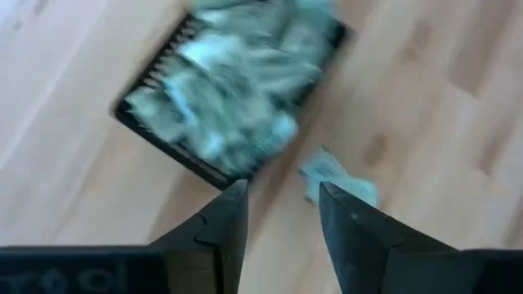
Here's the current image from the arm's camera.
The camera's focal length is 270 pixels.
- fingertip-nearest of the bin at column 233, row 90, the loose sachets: the bin
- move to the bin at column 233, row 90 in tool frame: left 3.1 cm; up 3.2 cm; forward 8.6 cm
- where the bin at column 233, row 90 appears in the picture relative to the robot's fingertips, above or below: above
